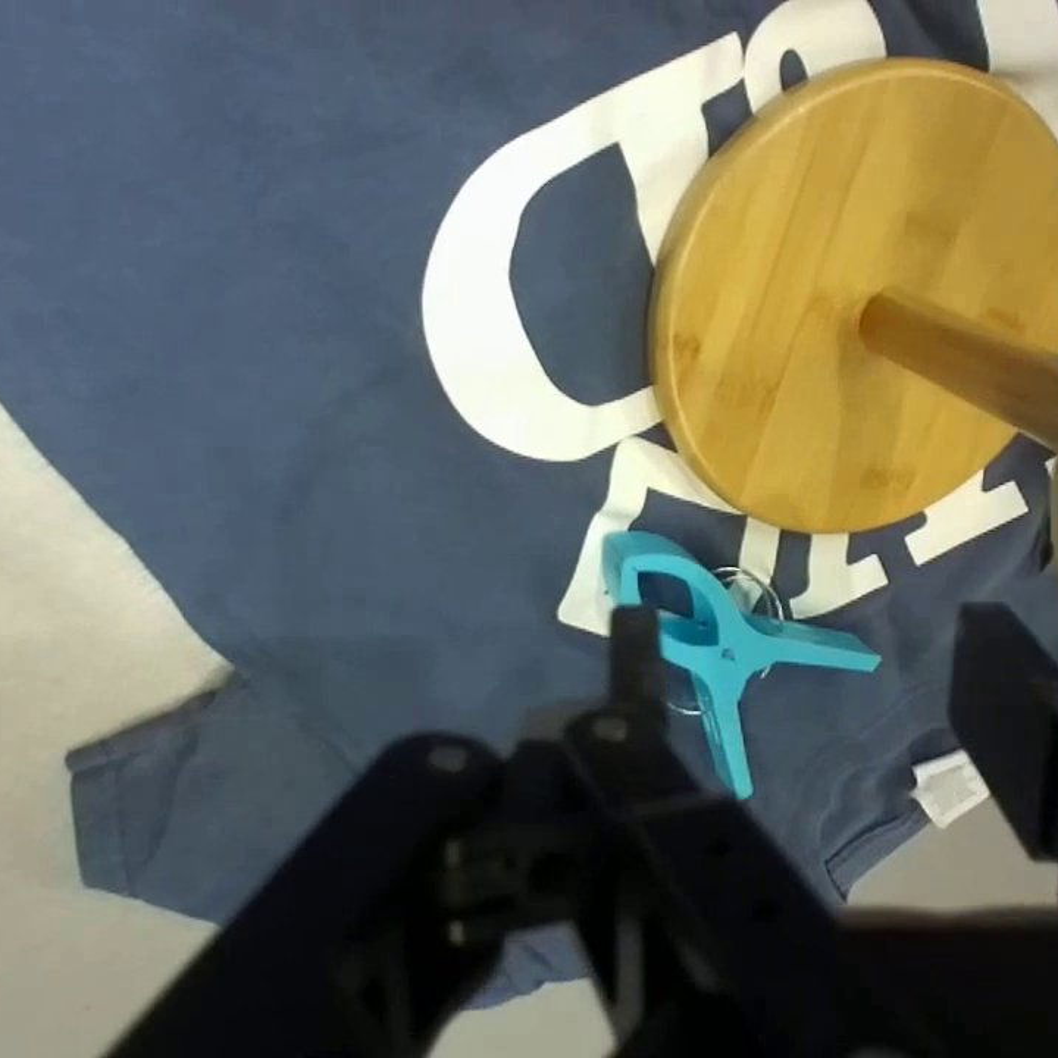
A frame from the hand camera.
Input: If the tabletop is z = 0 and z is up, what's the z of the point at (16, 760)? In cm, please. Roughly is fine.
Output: 0cm
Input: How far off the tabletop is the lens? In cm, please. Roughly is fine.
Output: 34cm
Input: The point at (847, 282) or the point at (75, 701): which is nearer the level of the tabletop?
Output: the point at (75, 701)
